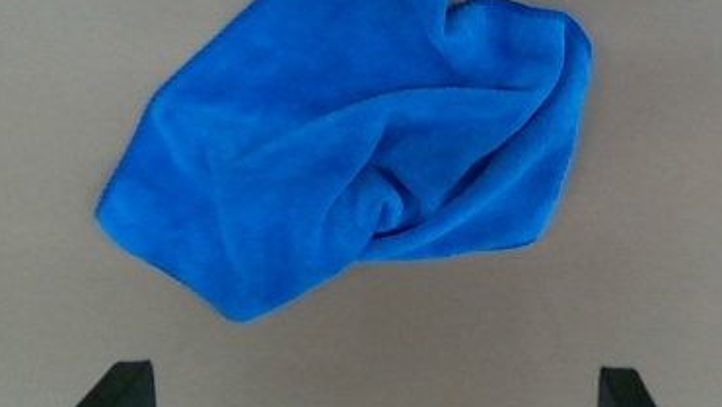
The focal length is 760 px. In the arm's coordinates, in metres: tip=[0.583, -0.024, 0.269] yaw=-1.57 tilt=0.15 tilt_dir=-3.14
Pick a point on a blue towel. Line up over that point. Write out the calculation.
Blue towel: at (364, 119)
Going straight down, the gripper lands at: (407, 94)
Offset right in the picture ≈ -0.024 m
Offset up in the picture ≈ -0.013 m
Picture right, in the arm's axes = (cos(yaw), sin(yaw)) = (cos(-1.57), sin(-1.57)) = (0.001, -1.000)
Picture up, in the arm's axes = (-sin(yaw), cos(yaw)) = (1.000, 0.001)
Move = offset right × picture right + offset up × picture up = -0.024 × (0.001, -1.000) + (-0.013) × (1.000, 0.001) = (-0.013, 0.024) m
New position = tip + move = (0.583, -0.024) + (-0.013, 0.024) = (0.570, 0.000) m
Length of the move = √((-0.013)² + 0.024²) = 0.027 m
Lined up already (within 0.02 m)? 0.027 ≥ 0.02, so no
